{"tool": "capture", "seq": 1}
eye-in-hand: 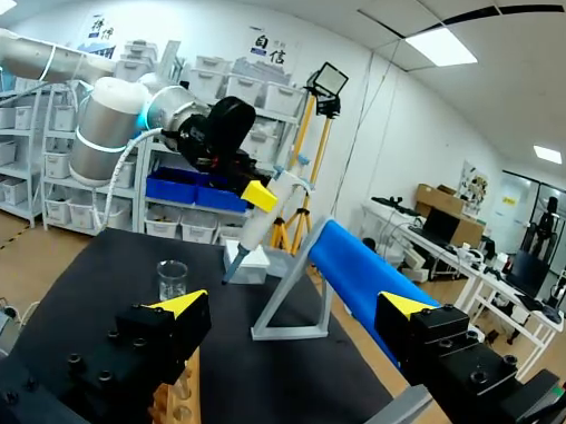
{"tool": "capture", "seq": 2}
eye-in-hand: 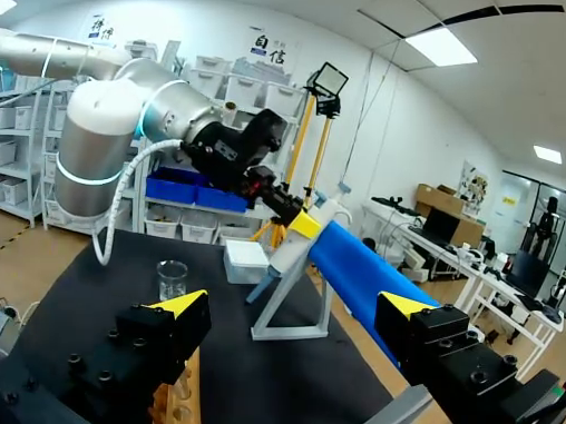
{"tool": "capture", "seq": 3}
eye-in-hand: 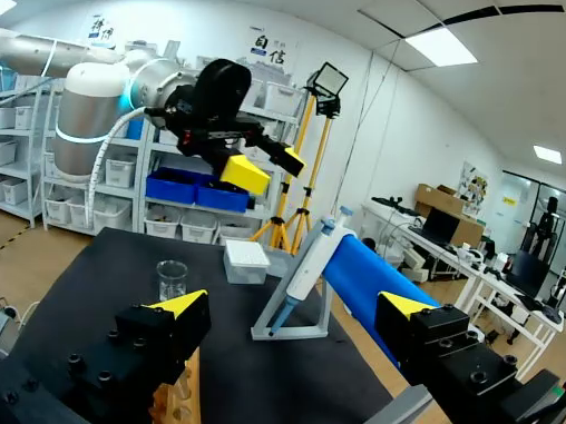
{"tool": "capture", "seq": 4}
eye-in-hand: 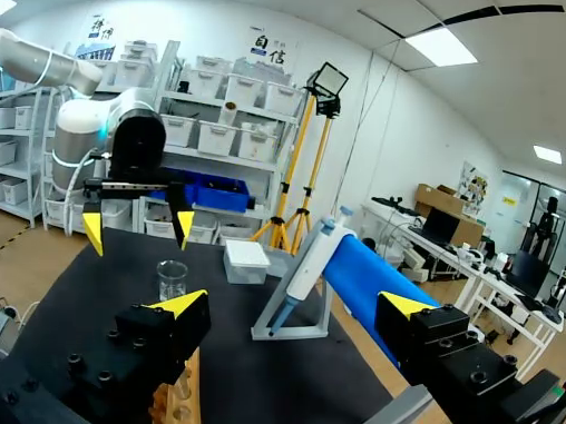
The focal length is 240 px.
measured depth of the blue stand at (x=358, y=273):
0.26 m
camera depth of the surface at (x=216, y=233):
2.06 m
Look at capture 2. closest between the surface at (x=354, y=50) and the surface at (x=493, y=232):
the surface at (x=354, y=50)
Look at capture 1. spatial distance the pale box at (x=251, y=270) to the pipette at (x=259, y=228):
0.32 m
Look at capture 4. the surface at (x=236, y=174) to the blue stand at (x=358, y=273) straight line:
2.21 m
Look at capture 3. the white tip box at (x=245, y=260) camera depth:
0.59 m
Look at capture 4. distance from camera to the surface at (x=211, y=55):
1.88 m
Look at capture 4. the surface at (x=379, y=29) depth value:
1.71 m
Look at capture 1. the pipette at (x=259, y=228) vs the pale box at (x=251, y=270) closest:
the pipette
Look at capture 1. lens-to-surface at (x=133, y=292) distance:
0.43 m
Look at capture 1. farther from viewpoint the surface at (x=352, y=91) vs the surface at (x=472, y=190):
the surface at (x=472, y=190)
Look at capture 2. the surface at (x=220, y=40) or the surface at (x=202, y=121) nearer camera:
the surface at (x=202, y=121)
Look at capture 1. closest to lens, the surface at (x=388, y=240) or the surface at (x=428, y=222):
the surface at (x=428, y=222)
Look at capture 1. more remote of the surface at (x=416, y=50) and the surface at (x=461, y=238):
the surface at (x=461, y=238)
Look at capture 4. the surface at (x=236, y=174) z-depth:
2.35 m
